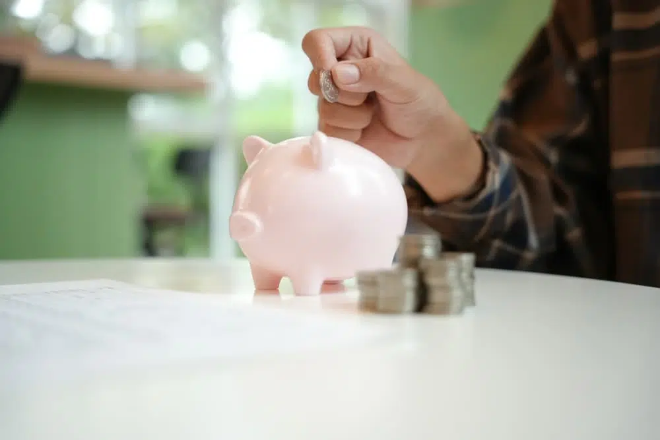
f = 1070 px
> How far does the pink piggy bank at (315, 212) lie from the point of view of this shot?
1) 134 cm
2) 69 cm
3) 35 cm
2
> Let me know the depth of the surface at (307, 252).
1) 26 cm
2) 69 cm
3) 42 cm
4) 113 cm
2
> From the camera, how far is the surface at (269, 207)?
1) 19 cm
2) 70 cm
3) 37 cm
2
